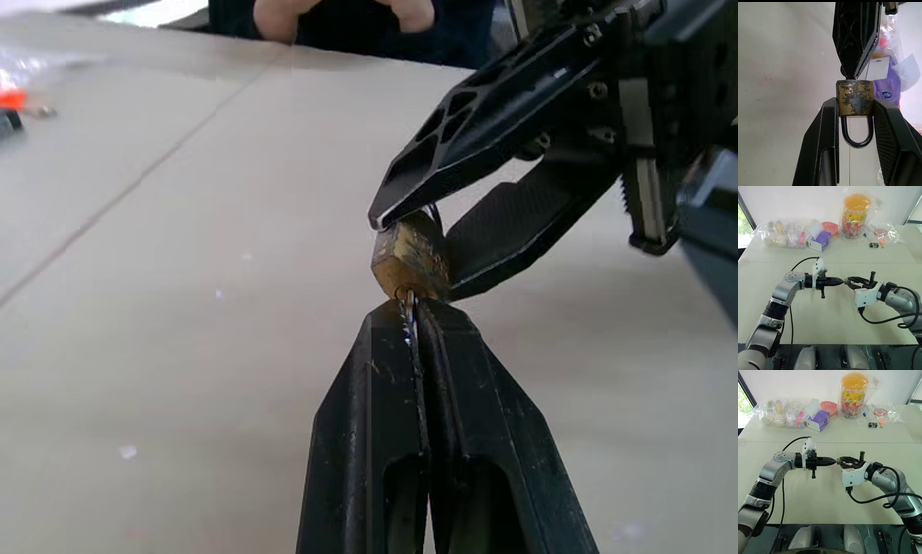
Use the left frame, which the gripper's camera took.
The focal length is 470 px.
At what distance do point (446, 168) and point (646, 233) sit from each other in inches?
3.10

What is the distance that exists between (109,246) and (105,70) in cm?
30.1

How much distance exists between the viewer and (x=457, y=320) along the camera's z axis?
0.264 feet

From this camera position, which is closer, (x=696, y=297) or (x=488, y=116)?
(x=488, y=116)

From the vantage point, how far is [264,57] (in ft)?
1.800

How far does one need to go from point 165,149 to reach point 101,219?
0.315ft

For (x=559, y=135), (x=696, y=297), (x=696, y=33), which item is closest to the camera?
(x=696, y=33)

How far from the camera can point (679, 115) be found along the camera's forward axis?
0.366 ft

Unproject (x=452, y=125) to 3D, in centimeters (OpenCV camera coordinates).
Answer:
(1.9, -3.5, 10.8)

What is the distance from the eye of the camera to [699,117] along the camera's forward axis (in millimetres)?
112

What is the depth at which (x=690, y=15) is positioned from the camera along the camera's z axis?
0.103 meters

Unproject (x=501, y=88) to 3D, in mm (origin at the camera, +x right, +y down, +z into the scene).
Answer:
(30, -42, 103)

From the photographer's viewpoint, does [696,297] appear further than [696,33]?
Yes

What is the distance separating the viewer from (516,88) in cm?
10.5

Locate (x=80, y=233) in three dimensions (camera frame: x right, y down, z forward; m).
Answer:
(-0.161, -0.024, 0.255)

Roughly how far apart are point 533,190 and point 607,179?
0.85 inches

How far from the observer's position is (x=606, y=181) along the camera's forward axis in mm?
132

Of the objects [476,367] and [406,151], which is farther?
[406,151]

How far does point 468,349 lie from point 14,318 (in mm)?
216

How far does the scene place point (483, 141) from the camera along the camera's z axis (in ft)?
0.332

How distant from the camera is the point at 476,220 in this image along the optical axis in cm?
12.8

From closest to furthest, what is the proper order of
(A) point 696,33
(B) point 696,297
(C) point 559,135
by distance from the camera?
(A) point 696,33 → (C) point 559,135 → (B) point 696,297
